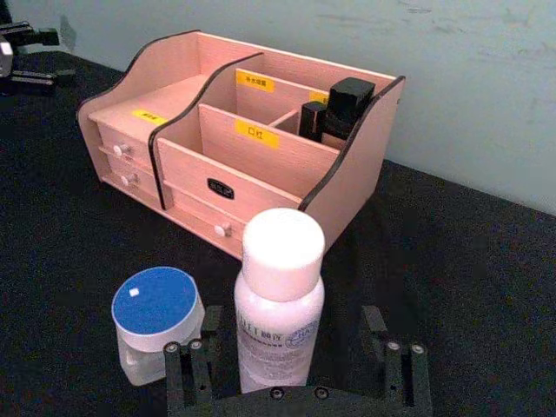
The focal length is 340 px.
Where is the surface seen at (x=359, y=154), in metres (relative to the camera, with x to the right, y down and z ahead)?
(0.072, -0.047, 0.296)

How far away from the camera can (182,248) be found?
0.331 metres

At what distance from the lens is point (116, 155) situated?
1.214 feet

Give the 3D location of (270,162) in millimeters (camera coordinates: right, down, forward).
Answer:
(-5, -43, 324)

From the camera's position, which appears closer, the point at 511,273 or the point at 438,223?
the point at 511,273

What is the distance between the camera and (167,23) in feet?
1.916

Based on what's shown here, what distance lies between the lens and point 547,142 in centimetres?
37.2

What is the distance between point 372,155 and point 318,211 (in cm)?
10.9

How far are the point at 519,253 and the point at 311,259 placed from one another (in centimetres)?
30.9

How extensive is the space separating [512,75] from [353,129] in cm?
22.2

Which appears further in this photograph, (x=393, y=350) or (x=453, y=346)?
(x=453, y=346)

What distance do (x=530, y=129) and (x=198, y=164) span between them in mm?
360

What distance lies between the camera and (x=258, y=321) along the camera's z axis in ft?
0.502

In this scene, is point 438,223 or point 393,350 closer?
point 393,350

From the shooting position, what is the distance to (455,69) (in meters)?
0.383

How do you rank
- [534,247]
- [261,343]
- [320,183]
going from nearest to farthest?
[261,343]
[320,183]
[534,247]

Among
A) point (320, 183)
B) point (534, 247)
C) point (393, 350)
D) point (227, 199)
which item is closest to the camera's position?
point (393, 350)

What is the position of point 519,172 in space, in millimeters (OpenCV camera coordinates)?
(289, -43, 403)

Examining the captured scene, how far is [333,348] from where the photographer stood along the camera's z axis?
0.258m

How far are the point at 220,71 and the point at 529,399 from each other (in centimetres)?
37.5

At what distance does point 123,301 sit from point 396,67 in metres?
0.392

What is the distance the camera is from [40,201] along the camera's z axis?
14.87 inches

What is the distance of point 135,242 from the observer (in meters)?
0.334
